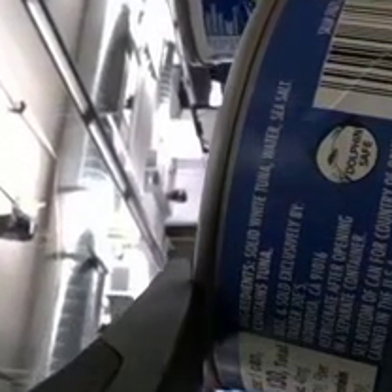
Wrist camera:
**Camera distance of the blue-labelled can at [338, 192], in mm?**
91 millimeters

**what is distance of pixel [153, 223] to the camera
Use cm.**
542.3 centimeters

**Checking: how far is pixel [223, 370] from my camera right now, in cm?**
10.6 centimeters

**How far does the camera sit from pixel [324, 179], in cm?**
9.2 centimeters

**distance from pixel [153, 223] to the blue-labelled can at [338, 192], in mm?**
5351 millimeters

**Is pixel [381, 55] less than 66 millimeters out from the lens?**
no

